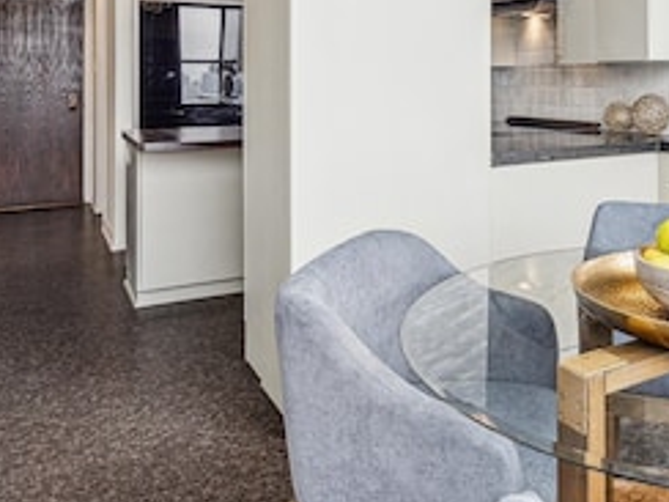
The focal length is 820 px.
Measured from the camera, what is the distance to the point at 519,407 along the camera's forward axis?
1.39 metres

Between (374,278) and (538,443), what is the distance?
2.35 ft

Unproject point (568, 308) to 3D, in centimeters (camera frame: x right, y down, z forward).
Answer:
(50, 12, 171)

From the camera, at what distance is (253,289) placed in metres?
3.40

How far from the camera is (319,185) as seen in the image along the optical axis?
9.41ft

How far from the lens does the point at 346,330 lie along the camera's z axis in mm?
1475

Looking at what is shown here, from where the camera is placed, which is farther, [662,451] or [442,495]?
[442,495]

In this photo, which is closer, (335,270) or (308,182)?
(335,270)

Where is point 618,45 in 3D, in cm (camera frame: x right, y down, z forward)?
(139, -100, 378)

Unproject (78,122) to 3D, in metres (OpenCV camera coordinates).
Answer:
(-2.40, -1.29, 8.51)

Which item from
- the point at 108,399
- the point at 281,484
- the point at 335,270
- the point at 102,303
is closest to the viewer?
the point at 335,270

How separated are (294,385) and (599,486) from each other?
53cm

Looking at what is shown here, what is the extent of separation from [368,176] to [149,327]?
1.91 metres

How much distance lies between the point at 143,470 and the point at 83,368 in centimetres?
111

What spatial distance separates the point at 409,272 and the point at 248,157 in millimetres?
1617

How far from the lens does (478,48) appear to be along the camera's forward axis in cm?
303

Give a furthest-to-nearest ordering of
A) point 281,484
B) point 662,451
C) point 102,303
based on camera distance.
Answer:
point 102,303, point 281,484, point 662,451

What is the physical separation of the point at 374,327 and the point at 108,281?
400 cm

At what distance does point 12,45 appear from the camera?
8.23 m

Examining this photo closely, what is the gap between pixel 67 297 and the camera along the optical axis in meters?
5.15

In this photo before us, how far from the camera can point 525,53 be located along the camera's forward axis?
5251 mm

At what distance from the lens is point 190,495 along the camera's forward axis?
271 cm

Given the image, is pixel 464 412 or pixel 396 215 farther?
pixel 396 215
